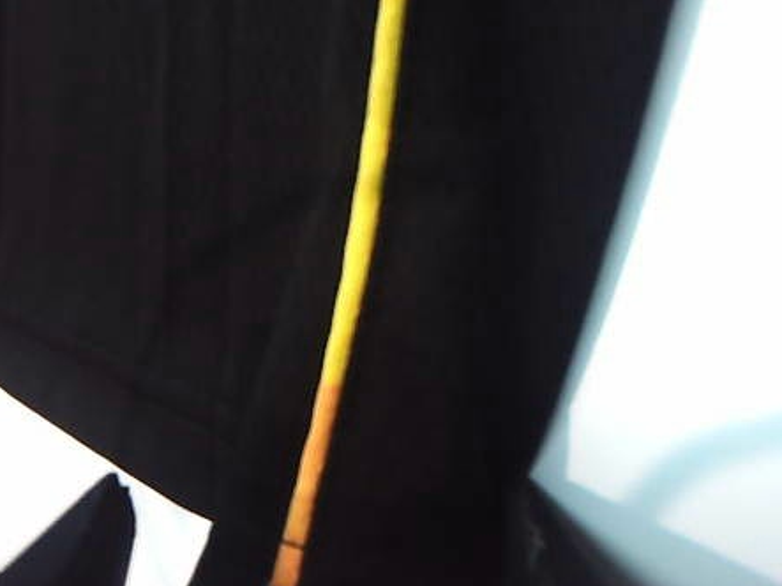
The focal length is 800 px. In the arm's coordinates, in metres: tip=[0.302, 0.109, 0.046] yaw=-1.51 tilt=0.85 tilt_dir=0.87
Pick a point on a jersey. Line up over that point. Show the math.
Jersey: pixel (89, 90)
Spot straight below the gripper: (432, 461)
Error right in the picture ≈ -0.093 m
Error up in the picture ≈ 0.058 m
Picture right, in the arm's axes = (cos(yaw), sin(yaw)) = (cos(-1.51), sin(-1.51)) = (0.061, -0.998)
Picture up, in the arm's axes = (-sin(yaw), cos(yaw)) = (0.998, 0.061)
Move = error right × picture right + error up × picture up = -0.093 × (0.061, -0.998) + 0.058 × (0.998, 0.061) = (0.052, 0.096) m
New position = tip + move = (0.302, 0.109) + (0.052, 0.096) = (0.354, 0.205) m
Length of the move = √(0.052² + 0.096²) = 0.109 m
Lined up already (within 0.02 m)? 0.109 ≥ 0.02, so no
